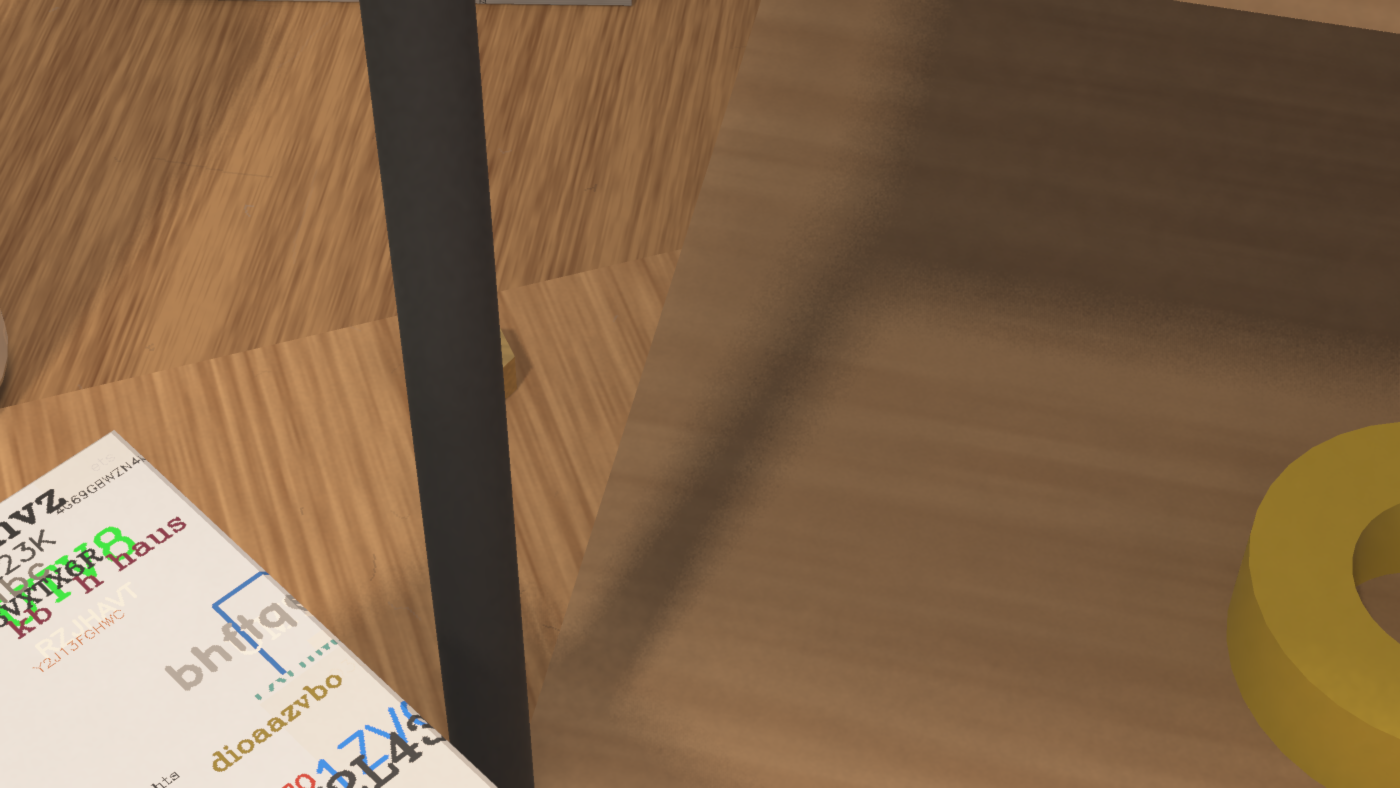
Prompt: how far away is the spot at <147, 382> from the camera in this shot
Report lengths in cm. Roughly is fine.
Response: In camera coordinates, the spot at <147, 382> has a depth of 41 centimeters.

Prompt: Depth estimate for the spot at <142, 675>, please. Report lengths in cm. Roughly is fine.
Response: In this image, the depth of the spot at <142, 675> is roughly 25 centimeters.

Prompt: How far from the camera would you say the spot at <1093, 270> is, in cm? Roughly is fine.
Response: From the lens, the spot at <1093, 270> is about 42 centimeters away.

